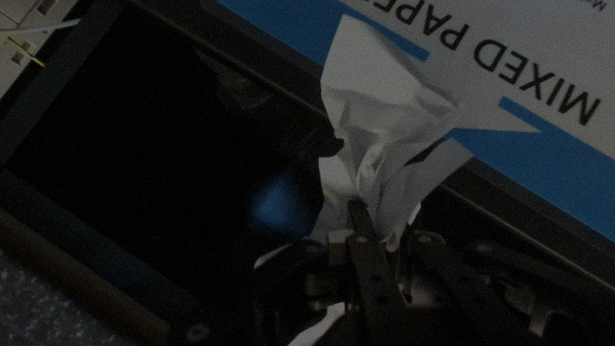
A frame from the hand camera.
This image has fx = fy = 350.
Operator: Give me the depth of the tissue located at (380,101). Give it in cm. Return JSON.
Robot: {"result_cm": 16.0}
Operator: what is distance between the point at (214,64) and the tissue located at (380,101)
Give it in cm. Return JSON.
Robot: {"result_cm": 19.0}
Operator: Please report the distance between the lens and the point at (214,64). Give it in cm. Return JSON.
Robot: {"result_cm": 30.0}
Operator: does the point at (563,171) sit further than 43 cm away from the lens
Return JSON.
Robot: {"result": false}
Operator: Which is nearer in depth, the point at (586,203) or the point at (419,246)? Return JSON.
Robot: {"result": "point at (419,246)"}
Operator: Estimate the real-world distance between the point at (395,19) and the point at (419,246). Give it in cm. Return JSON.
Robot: {"result_cm": 13.4}
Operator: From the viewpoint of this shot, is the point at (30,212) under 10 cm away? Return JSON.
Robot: {"result": false}
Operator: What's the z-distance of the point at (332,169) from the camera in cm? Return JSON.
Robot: {"result_cm": 16.5}
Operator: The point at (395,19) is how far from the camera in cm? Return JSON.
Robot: {"result_cm": 19.7}
